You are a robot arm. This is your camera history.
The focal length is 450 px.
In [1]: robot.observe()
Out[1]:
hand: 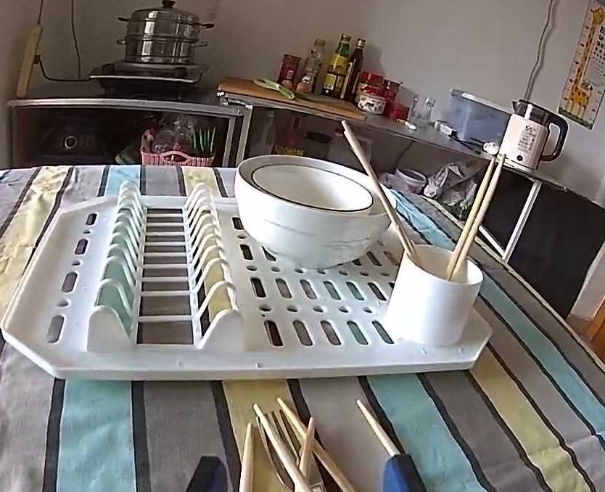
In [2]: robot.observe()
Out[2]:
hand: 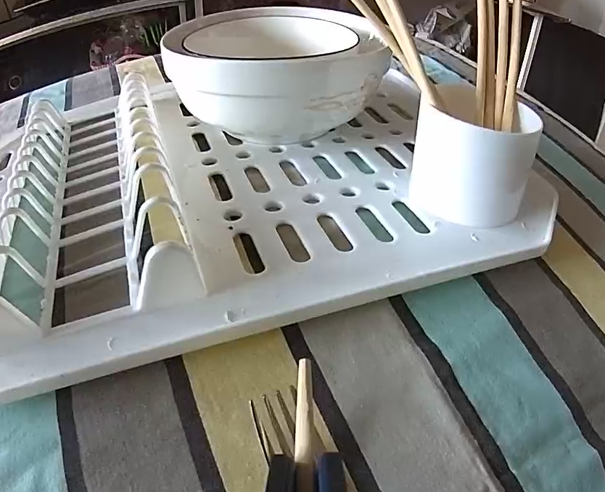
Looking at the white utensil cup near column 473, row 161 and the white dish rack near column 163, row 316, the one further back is the white utensil cup.
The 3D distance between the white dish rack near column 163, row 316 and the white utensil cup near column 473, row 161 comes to 16.3 cm.
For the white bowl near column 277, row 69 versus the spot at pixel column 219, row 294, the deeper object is the white bowl near column 277, row 69.
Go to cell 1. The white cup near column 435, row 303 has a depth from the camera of 32.9 cm.
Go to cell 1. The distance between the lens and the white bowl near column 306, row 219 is 36.6 cm.
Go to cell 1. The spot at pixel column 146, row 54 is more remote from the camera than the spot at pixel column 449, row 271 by 90.0 cm.
